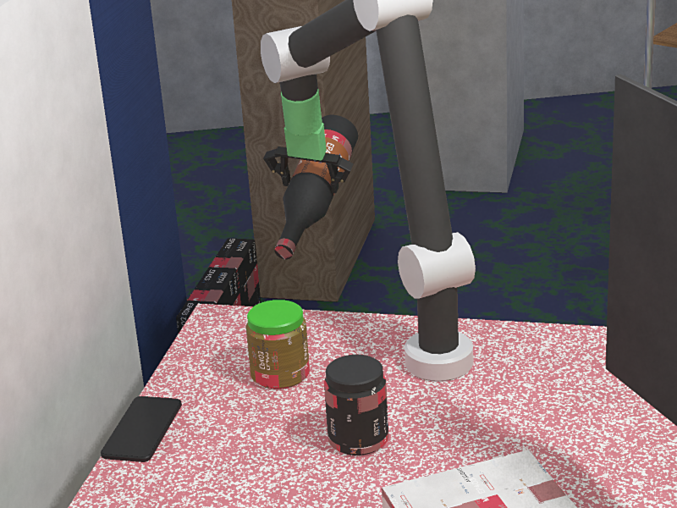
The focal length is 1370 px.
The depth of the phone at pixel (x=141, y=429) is 1.87 m.
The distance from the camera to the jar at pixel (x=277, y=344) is 1.92 m.
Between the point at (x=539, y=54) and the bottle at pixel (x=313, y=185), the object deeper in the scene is the point at (x=539, y=54).
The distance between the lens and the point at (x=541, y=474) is 1.65 m.
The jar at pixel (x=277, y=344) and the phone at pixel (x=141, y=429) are 0.22 m apart.
